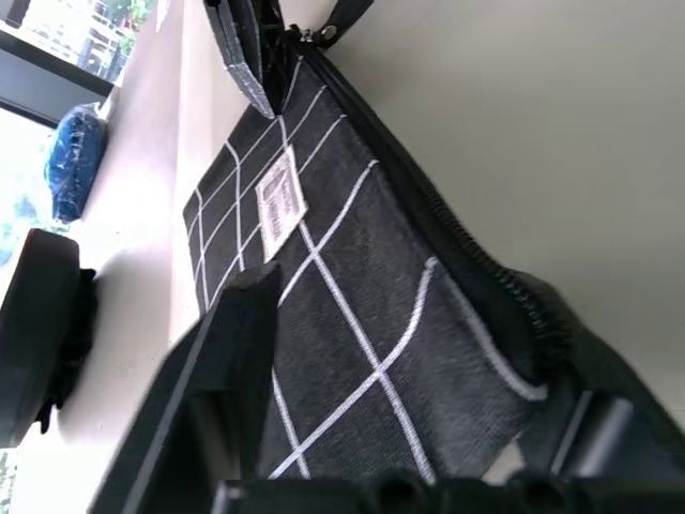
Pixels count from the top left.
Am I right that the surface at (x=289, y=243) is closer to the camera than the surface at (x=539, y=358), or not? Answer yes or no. No.
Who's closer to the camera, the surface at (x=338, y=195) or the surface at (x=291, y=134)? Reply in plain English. The surface at (x=338, y=195).
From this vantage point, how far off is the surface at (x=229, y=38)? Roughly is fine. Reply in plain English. It's about 7 in away.
